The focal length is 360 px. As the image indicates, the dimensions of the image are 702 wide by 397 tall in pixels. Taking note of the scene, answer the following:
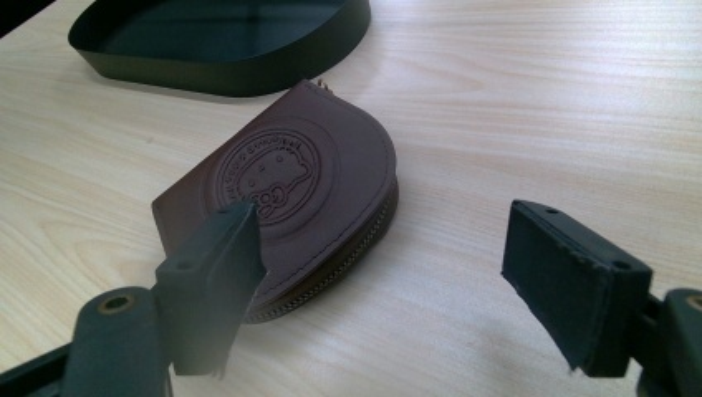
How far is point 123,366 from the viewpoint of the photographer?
5.0 centimetres

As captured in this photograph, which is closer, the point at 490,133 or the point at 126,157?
the point at 490,133

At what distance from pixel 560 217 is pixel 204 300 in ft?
0.26

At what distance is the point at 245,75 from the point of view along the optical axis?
0.24m

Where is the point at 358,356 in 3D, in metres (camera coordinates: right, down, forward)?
(0.003, 0.061, 0.137)

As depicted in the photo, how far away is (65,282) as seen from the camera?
0.19 metres

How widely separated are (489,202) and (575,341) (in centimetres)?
9.5

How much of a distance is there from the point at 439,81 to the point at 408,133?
4.4cm

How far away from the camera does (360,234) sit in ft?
0.47

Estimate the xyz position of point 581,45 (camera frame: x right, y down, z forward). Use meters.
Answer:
(0.131, -0.087, 0.203)

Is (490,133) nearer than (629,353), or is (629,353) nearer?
(629,353)

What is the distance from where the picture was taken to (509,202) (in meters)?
0.16

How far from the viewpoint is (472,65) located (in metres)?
0.21

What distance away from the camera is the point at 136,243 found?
197 millimetres

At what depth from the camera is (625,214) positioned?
144 millimetres

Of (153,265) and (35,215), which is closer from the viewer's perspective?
(153,265)

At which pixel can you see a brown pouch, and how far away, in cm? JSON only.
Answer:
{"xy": [305, 189], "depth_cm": 15.1}
